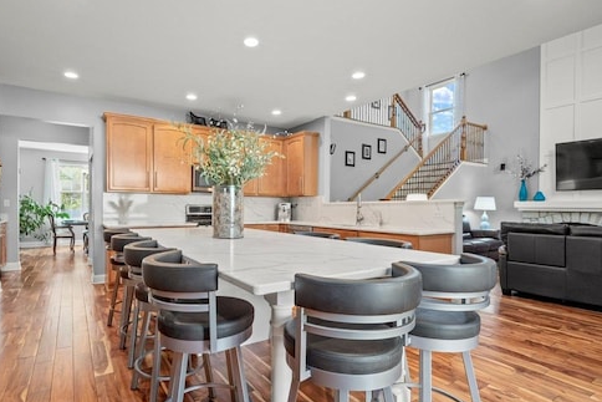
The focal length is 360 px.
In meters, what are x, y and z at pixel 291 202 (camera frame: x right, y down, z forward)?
(-0.21, 0.03, 6.81)

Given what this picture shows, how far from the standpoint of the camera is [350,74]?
4.29 m

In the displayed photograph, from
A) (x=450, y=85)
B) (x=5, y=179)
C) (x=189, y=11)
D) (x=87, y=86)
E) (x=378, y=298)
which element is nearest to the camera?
(x=378, y=298)

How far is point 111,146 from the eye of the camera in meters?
4.75

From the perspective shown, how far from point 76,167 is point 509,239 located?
10.3m

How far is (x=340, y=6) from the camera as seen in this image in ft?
9.40

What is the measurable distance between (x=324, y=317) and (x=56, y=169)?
34.8 ft

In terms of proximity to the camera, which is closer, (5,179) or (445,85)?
(5,179)

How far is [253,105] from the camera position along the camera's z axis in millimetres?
5428

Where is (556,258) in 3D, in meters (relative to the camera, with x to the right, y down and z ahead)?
(2.85, 0.66, 4.34)

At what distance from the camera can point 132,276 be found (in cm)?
196

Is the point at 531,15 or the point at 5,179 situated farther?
the point at 5,179

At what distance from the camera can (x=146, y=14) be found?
2.82 meters

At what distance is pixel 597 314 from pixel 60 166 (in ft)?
36.9

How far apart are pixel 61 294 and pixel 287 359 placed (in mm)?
4082

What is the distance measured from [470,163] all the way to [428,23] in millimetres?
6326

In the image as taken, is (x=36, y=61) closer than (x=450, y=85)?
Yes

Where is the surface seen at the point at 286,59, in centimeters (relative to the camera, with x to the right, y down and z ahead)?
(-17, -149, 381)

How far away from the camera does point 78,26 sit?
2.94 m

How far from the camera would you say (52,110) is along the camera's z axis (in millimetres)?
4596

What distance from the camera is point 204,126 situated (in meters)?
5.40

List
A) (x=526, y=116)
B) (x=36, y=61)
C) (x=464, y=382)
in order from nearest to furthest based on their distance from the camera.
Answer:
(x=464, y=382)
(x=36, y=61)
(x=526, y=116)

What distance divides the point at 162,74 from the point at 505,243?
15.5ft
